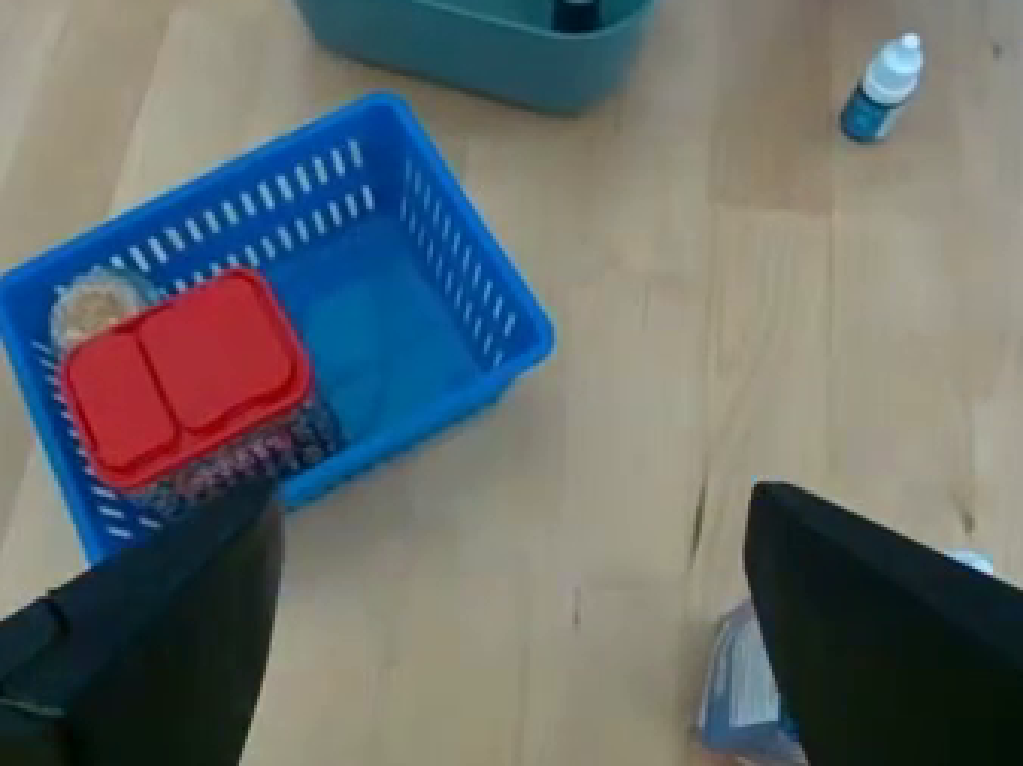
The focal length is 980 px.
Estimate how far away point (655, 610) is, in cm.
32.0
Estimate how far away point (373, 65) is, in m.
0.41
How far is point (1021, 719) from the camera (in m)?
0.06
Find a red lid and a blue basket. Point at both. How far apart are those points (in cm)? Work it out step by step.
Red lid: pixel (192, 373), depth ≈ 27.1 cm
Blue basket: pixel (340, 210), depth ≈ 36.6 cm
Gap in the image plane ≈ 6.7 cm
Depth gap = 36.6 − 27.1 = 9.5 cm
Total distance = √(gap in the image plane² + depth gap²) = √(6.7² + 9.5²) = 11.6 cm
